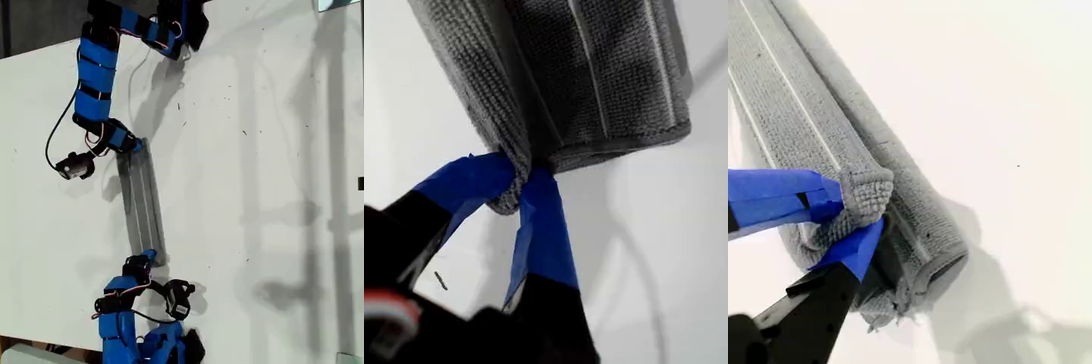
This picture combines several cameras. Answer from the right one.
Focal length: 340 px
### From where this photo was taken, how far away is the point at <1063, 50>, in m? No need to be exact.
0.13 meters

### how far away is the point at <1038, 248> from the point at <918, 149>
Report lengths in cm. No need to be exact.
7 centimeters

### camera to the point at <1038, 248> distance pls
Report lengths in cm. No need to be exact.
14 centimeters

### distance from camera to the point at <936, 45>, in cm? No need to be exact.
16 centimeters

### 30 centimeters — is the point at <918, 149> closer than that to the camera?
yes

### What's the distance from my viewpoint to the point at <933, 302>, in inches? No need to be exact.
7 inches

